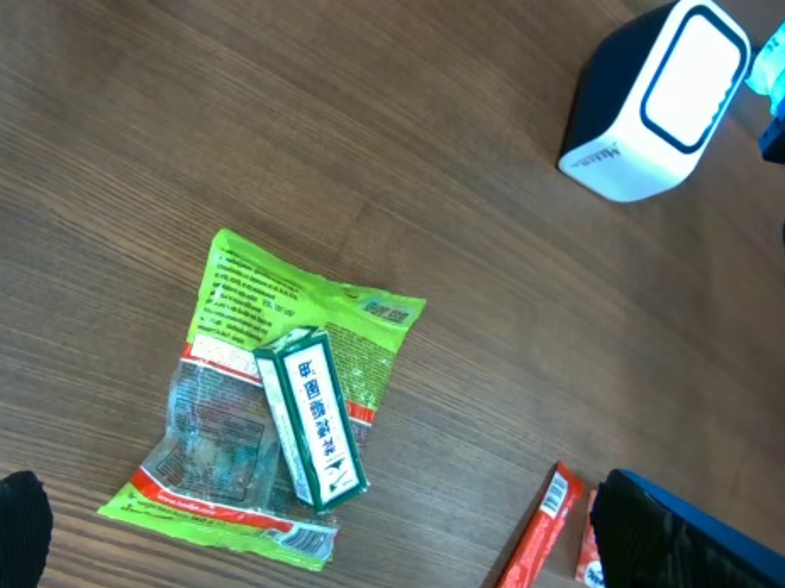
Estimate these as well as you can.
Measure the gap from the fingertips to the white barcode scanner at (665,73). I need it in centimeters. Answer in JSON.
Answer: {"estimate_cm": 41.0}
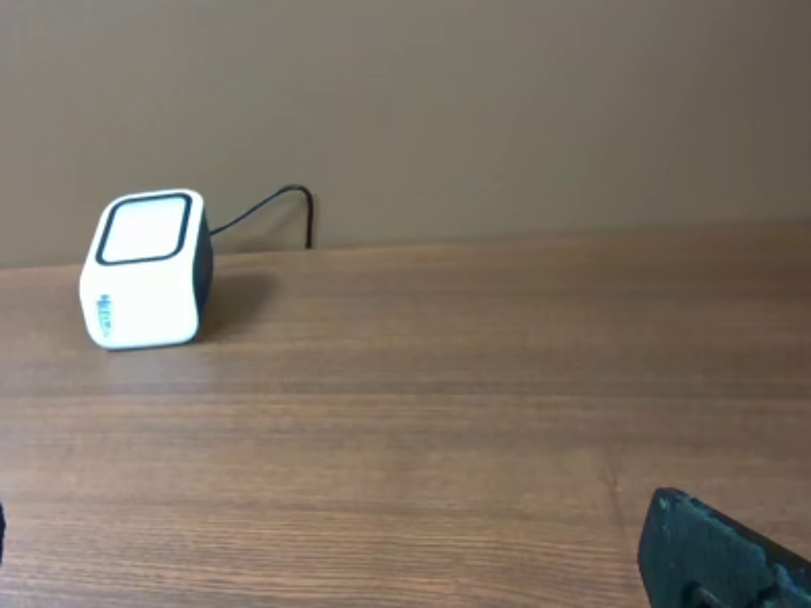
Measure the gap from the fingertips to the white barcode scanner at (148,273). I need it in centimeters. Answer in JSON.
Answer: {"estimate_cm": 42.2}
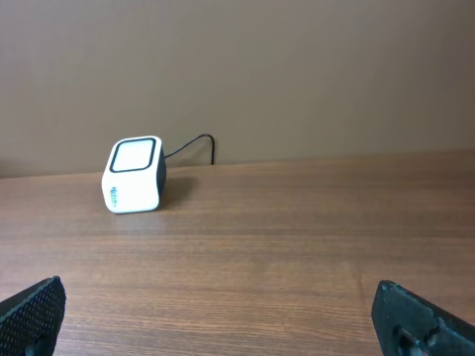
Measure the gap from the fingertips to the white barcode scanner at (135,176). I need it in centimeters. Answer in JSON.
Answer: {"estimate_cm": 42.2}
